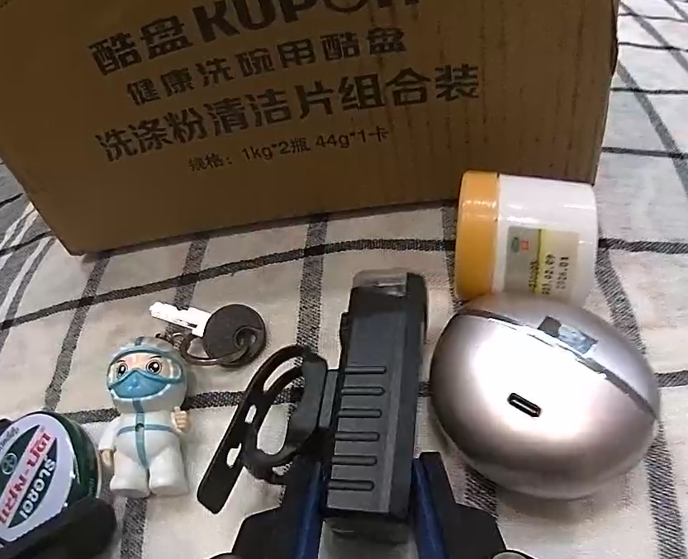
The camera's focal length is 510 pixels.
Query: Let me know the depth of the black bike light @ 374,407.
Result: Its depth is about 11 centimeters.
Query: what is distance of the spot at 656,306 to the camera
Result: Somewhere near 15 centimeters.
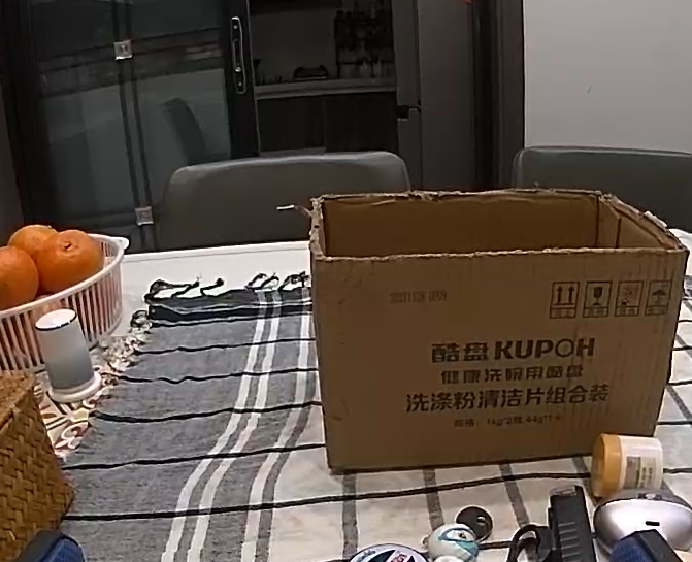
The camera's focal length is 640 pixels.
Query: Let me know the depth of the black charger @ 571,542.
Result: Its depth is about 30 centimeters.
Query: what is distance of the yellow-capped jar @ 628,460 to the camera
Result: Somewhere near 34 centimeters.
